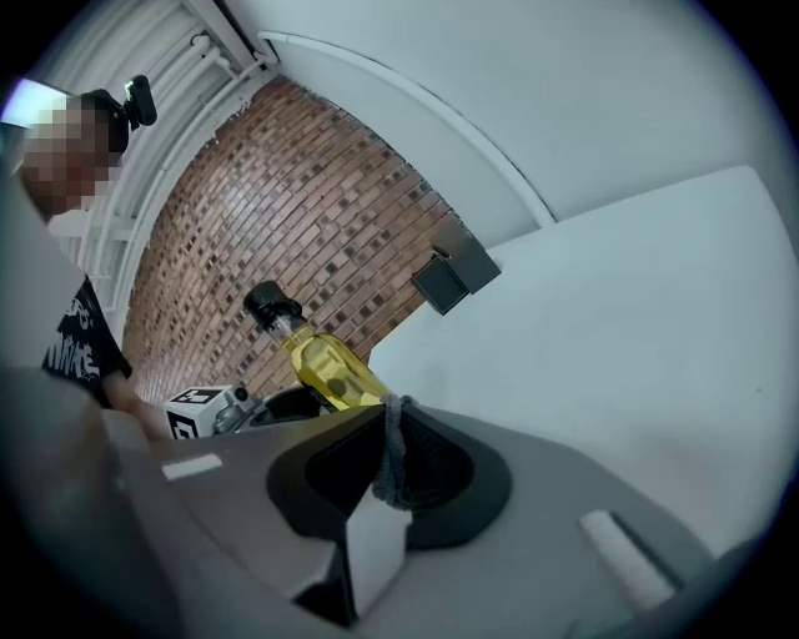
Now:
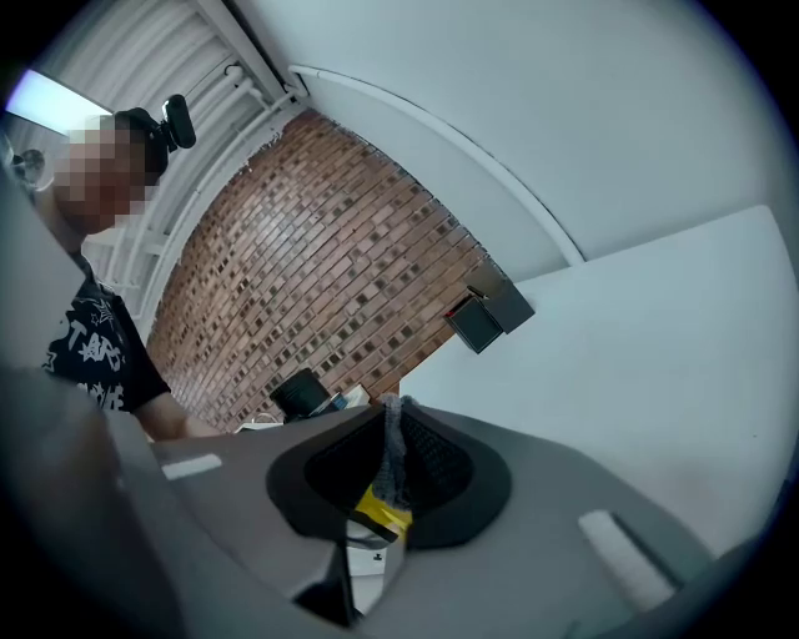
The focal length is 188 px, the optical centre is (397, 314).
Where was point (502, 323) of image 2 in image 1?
[467, 284]
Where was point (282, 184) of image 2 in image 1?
[249, 153]
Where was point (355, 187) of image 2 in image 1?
[323, 153]
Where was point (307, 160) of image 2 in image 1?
[275, 127]
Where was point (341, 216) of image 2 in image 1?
[309, 183]
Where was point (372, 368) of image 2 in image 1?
[345, 339]
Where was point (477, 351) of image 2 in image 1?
[442, 312]
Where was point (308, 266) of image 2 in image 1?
[276, 236]
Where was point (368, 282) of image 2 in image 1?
[338, 250]
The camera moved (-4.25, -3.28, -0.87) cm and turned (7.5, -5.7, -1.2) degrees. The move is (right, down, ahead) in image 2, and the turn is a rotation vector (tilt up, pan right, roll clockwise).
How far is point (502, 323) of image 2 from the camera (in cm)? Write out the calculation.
Match in image 1: (467, 284)
Lens distortion: too large to triangulate
Depth by eye ≈ 38.5 cm
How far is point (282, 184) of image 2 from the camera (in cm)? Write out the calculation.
Match in image 1: (249, 153)
Lens distortion: too large to triangulate
Depth by eye ≈ 83.0 cm
